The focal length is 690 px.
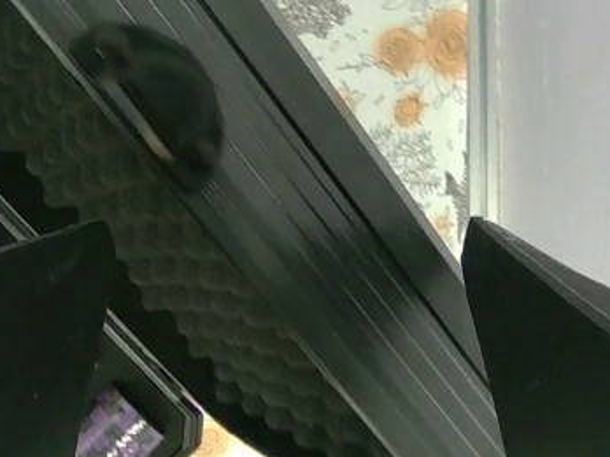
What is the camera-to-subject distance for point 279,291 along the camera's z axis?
133mm

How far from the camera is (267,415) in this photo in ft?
1.017

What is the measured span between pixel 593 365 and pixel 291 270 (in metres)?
0.061

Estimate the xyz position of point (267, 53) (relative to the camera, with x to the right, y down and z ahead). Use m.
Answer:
(-0.007, -0.033, 0.125)

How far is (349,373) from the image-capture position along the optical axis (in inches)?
5.61

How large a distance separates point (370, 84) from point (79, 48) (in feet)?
1.081

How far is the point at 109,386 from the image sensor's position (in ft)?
1.083

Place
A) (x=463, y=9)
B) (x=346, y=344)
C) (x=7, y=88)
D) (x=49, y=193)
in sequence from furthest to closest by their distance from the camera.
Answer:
1. (x=463, y=9)
2. (x=49, y=193)
3. (x=7, y=88)
4. (x=346, y=344)

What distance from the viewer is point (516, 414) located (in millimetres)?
117

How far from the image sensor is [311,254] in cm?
13.5

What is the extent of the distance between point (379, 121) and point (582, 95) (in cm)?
13.1

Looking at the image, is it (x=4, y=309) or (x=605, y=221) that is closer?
(x=4, y=309)

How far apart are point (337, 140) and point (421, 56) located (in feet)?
1.062

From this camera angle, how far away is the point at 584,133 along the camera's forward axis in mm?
434

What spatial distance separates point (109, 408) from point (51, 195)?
10.4 centimetres

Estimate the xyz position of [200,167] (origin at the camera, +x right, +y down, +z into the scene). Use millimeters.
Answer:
(-19, -11, 122)

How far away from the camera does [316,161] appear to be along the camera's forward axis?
13.3 cm

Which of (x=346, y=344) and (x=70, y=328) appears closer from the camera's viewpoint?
(x=70, y=328)

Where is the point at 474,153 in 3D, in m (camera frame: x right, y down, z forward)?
(0.115, -0.052, 0.465)

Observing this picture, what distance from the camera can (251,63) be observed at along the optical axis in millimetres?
124

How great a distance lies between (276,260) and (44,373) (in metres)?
0.045

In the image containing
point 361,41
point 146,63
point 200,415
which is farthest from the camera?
point 361,41
